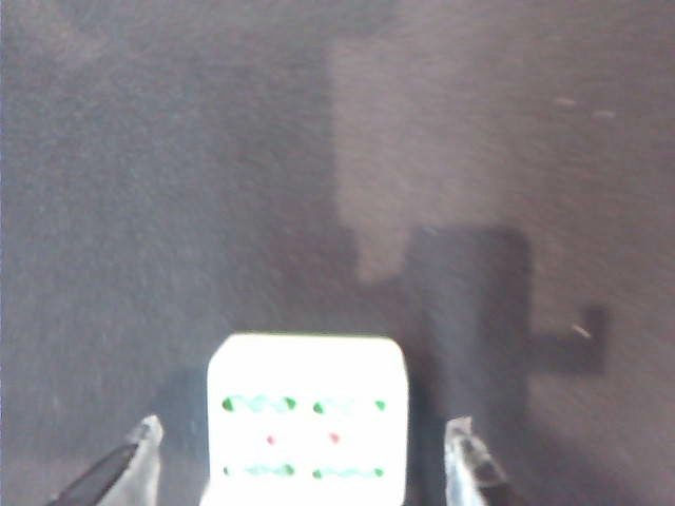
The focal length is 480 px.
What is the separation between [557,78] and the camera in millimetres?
118

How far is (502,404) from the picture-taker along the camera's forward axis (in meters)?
0.129

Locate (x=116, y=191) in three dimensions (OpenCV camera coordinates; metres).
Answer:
(-0.060, -0.016, 0.125)

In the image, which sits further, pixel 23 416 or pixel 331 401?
pixel 23 416

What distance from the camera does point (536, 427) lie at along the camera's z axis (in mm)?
130

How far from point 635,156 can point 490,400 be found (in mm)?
72

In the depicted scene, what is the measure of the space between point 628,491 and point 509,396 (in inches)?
1.70

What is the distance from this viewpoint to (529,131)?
12.0cm

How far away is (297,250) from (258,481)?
0.183 feet

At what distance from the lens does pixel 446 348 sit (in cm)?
12.8

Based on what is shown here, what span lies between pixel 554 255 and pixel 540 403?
0.131 feet

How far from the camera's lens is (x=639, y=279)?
12.4 cm

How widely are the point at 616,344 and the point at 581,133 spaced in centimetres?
5.6

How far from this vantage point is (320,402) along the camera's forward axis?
0.353 ft

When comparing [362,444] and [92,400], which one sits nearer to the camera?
[362,444]

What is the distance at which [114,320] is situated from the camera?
13.0 cm

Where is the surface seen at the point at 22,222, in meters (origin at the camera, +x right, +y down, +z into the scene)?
(-0.086, -0.008, 0.127)

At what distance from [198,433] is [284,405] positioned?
40 millimetres

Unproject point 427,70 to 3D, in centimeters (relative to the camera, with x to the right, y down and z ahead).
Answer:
(2.0, -4.6, 11.9)

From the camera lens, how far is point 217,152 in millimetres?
123
